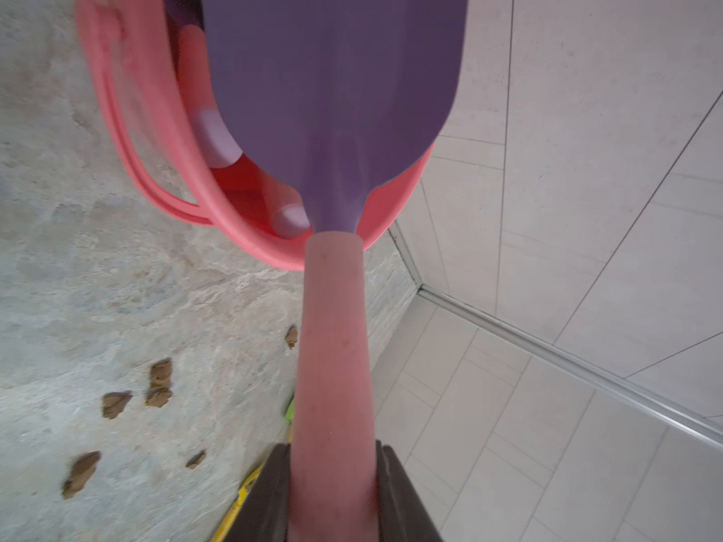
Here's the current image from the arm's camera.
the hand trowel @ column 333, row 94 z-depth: 9 cm
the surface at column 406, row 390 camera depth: 82 cm
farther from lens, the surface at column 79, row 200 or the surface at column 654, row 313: The surface at column 654, row 313
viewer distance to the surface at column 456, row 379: 79 cm
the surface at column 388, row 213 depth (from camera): 23 cm
